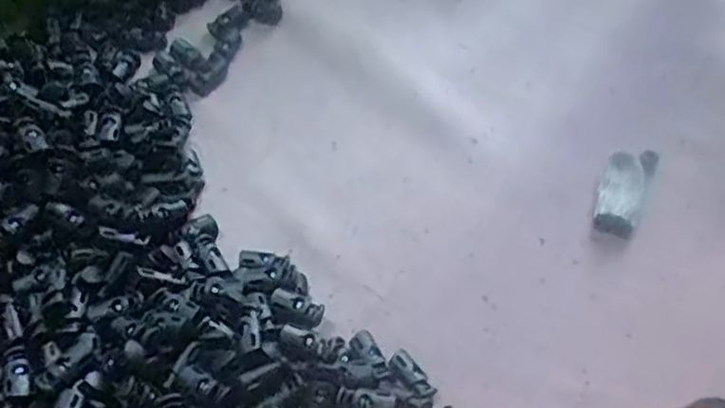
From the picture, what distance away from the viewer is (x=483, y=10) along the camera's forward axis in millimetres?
510

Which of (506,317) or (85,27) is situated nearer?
(506,317)

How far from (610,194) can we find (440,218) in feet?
0.340

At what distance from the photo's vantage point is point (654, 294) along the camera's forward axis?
0.382m

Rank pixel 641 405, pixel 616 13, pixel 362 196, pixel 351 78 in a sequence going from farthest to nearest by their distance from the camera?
pixel 616 13 > pixel 351 78 > pixel 362 196 > pixel 641 405

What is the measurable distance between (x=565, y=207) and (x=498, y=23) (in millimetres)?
168

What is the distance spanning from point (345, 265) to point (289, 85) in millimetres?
144

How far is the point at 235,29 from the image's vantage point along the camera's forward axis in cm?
48.5

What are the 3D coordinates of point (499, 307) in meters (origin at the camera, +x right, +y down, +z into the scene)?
(0.074, 0.056, 0.374)

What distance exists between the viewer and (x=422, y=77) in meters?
0.462

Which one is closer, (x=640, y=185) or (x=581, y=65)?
(x=640, y=185)

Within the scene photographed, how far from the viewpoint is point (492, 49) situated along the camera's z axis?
49.0 centimetres

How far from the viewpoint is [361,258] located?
39.1cm

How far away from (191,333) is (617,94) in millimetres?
318

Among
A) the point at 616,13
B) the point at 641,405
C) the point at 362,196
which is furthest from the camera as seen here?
the point at 616,13

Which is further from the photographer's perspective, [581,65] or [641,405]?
[581,65]

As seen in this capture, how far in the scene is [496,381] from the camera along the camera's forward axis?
1.146 ft

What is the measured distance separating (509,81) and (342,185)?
14.5 cm

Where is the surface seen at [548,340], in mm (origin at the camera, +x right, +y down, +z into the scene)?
(98, 72, 364)

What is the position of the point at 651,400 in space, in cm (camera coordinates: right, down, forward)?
(14.5, 9.9, 34.6)

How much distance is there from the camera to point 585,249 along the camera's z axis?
0.399 m

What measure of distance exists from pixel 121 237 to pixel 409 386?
16.8 centimetres

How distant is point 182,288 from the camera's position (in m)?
0.357
